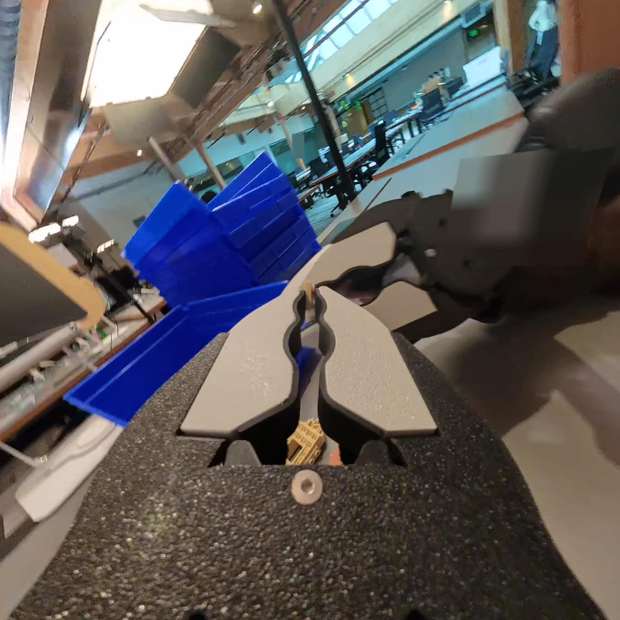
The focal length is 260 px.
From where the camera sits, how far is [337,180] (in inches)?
150.66

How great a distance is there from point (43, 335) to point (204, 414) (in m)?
0.55

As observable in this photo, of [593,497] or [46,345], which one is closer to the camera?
[593,497]

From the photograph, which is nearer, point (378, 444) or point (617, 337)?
point (378, 444)

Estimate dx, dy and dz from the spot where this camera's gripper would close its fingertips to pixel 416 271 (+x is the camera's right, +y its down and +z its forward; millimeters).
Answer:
(79, -19, 49)

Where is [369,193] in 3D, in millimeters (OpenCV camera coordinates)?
(321, -632, 1409)

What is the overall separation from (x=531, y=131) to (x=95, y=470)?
0.56 meters

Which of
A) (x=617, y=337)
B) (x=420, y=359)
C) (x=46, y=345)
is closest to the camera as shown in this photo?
(x=420, y=359)

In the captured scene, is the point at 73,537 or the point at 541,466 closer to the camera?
the point at 73,537

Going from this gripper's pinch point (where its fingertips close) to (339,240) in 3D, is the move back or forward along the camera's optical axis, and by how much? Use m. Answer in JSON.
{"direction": "forward", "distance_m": 0.030}

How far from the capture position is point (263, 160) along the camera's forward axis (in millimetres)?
493

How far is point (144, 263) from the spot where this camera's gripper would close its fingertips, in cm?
48.2

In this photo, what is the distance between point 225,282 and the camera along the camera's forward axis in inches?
16.83

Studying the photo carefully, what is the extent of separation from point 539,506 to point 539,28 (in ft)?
20.24

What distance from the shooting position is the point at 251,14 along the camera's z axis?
13.765ft

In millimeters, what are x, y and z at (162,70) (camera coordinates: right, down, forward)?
(-335, -545, 591)

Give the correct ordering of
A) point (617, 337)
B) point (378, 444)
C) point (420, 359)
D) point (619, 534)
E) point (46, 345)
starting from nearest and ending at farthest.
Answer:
1. point (378, 444)
2. point (420, 359)
3. point (619, 534)
4. point (617, 337)
5. point (46, 345)

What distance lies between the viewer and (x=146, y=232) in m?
0.43

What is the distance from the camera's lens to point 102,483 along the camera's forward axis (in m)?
0.05

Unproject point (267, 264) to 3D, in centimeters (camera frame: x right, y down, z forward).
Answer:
(-6.7, -7.2, 41.7)

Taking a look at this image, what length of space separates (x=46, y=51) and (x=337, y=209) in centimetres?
328.3

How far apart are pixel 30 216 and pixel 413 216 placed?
7265 mm

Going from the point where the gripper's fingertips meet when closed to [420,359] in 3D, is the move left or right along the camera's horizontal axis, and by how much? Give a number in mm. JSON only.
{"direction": "right", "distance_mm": 36}

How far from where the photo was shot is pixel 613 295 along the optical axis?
228 mm

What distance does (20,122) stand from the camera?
2902 mm

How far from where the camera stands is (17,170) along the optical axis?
3.72 m

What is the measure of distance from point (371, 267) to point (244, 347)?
4.28 inches
